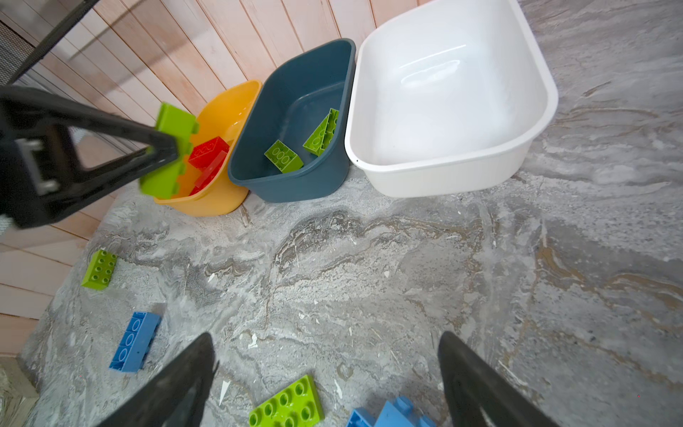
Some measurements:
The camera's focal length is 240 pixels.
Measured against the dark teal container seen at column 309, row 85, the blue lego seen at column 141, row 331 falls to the left in the image.
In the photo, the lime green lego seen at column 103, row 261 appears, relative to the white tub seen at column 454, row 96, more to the left.
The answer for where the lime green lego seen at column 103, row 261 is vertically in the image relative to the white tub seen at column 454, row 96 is down.
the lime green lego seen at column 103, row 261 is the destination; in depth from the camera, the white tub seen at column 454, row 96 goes farther
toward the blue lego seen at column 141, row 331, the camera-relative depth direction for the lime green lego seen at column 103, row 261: closer
